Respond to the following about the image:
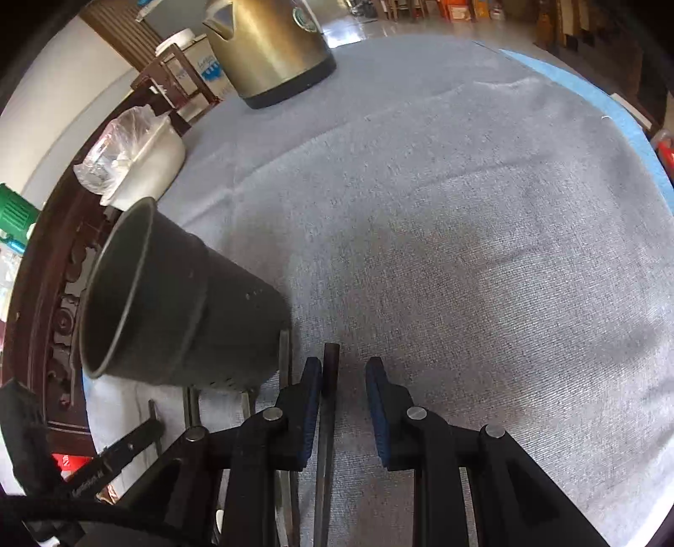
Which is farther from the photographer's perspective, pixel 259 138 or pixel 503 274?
pixel 259 138

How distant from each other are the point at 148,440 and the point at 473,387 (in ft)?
0.76

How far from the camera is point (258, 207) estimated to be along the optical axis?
0.20 meters

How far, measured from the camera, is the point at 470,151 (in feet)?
0.48

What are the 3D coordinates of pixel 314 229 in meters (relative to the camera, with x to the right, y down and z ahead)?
(-0.017, -0.045, 0.169)

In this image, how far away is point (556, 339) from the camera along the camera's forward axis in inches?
3.77

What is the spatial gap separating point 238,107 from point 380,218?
0.39 metres

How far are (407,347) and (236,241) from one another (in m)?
0.15

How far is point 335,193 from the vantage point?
0.569ft

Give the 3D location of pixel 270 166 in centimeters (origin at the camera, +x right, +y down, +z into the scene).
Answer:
(-6.6, -12.2, 21.5)

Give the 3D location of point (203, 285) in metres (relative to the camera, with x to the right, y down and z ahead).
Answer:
(-0.054, -0.005, 0.092)

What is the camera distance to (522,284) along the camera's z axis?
0.11m

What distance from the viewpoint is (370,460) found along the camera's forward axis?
0.364ft

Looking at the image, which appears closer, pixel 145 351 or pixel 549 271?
pixel 145 351

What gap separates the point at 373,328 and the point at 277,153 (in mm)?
194

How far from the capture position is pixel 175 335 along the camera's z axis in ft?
0.28

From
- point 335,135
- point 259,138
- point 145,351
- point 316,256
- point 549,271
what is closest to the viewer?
point 145,351

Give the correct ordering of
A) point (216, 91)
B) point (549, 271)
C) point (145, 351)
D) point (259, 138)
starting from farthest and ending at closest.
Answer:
point (216, 91) > point (259, 138) > point (549, 271) > point (145, 351)

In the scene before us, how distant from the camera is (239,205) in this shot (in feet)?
0.69

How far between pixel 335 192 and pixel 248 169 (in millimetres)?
119

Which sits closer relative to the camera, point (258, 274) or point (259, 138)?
point (258, 274)

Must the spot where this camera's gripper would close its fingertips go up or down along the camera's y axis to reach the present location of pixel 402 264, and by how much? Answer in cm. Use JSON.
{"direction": "up", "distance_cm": 5.4}

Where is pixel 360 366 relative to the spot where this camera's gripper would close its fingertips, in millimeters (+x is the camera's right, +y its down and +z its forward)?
(9, -1, 0)

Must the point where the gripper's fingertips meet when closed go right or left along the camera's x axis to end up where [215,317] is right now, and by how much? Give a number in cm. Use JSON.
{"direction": "left", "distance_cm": 5.4}

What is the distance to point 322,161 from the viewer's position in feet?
0.63

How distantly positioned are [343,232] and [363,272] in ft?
0.10

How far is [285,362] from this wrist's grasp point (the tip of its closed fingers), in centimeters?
3.3
